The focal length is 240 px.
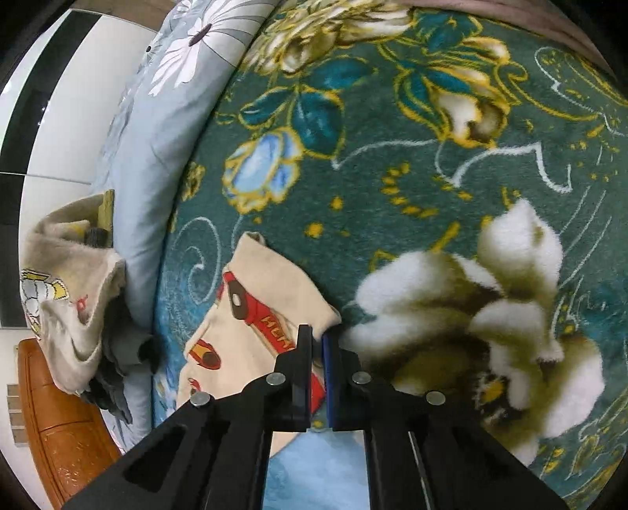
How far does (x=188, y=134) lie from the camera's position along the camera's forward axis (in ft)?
0.673

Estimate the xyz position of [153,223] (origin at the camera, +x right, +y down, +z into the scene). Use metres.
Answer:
(-0.180, -0.051, 0.226)

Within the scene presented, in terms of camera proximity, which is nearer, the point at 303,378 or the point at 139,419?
the point at 303,378

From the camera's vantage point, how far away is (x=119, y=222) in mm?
260

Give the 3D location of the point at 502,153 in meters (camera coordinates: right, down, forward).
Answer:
(0.094, -0.057, 0.081)

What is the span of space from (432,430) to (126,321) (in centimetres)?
33.0

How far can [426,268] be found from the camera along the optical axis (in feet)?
0.346

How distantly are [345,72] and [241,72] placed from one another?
14.2 centimetres

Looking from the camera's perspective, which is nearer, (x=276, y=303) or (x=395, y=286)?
(x=395, y=286)

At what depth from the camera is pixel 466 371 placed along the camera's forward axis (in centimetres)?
9.2

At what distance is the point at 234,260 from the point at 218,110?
17.6 centimetres

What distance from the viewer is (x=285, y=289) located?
0.471 feet

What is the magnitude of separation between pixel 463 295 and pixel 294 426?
90 mm

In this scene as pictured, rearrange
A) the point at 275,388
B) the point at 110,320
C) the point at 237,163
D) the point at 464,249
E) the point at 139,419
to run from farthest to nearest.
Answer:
the point at 139,419
the point at 110,320
the point at 237,163
the point at 464,249
the point at 275,388

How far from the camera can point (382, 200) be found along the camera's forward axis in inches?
4.61

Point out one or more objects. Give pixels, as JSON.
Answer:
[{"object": "beige cartoon blanket", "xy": [67, 298]}]

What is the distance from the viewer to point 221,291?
0.601 feet

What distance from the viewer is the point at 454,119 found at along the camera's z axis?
0.093m
